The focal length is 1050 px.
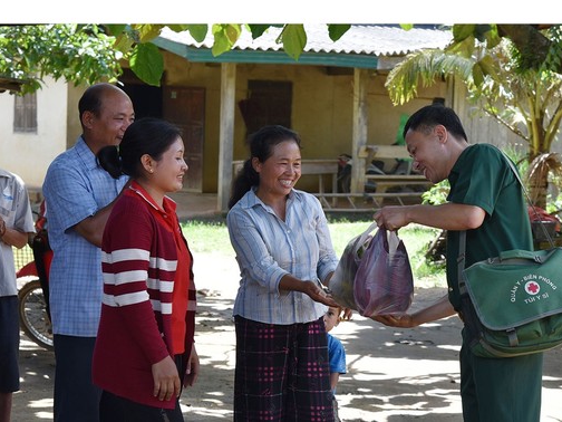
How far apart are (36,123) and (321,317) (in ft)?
57.9

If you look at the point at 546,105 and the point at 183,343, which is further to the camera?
the point at 546,105

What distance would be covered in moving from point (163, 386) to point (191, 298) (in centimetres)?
49

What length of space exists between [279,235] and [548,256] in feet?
3.84

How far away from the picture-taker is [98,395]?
4.15 meters

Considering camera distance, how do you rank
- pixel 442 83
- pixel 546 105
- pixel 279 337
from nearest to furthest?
pixel 279 337
pixel 546 105
pixel 442 83

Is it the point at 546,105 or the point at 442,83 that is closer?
the point at 546,105

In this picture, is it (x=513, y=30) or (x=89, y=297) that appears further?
(x=513, y=30)

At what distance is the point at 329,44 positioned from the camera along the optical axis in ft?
59.4

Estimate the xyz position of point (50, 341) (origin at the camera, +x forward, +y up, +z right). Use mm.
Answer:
(7966, -990, -1755)

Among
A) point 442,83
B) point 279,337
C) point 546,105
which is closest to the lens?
point 279,337

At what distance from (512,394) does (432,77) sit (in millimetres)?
11261

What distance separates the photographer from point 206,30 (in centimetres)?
417

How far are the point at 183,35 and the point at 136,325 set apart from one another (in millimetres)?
14912

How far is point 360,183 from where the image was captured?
751 inches

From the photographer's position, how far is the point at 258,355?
4.33 meters

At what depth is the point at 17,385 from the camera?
5.33 metres

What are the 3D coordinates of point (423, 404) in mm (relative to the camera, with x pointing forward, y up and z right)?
(6664, -1225, 900)

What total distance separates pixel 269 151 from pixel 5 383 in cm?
196

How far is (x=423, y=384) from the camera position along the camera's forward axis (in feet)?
23.8

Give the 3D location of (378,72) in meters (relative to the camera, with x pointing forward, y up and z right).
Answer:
(20.17, 2.66, 1.87)

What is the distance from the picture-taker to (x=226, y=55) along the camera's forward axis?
17.3 meters

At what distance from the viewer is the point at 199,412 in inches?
249
